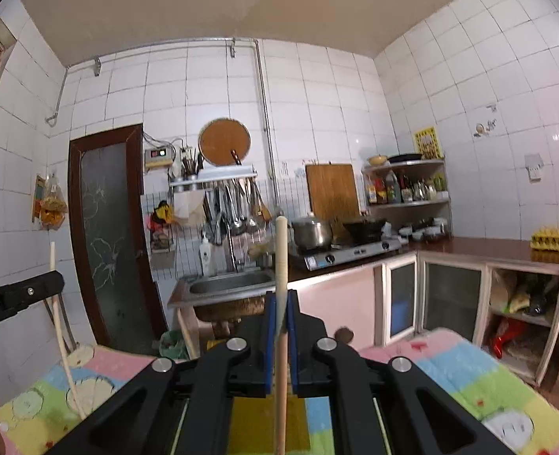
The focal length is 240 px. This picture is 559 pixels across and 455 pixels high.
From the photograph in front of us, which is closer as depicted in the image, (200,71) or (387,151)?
(200,71)

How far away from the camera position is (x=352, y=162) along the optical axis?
1967 mm

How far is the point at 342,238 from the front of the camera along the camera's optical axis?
1.684m

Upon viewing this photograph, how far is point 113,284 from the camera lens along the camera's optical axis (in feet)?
4.641

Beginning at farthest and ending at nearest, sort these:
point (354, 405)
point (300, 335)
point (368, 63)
point (368, 63) → point (300, 335) → point (354, 405)

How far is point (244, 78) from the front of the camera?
5.496ft

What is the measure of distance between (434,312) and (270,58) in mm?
2356

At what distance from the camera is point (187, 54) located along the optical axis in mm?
1524

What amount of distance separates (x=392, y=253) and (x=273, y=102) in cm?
142.3

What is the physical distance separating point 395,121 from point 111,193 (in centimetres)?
258.7

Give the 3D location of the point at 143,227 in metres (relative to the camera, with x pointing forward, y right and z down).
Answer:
(1.475, -0.932, -0.003)

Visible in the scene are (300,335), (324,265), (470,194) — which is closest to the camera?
(300,335)

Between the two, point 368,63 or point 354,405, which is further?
point 368,63

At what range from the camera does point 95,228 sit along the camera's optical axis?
4.505 ft

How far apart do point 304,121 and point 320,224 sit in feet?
3.075

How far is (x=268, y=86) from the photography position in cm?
173.4

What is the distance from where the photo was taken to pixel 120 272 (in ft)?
4.704

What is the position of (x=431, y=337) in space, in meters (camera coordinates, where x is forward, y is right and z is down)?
(0.433, 0.347, 0.249)

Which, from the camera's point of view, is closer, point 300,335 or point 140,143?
point 300,335

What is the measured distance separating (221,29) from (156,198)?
1.488 m

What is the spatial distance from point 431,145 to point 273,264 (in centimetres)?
168.2

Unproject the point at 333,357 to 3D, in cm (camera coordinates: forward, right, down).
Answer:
(6.7, 1.7, 4.0)

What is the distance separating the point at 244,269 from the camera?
1.578 m
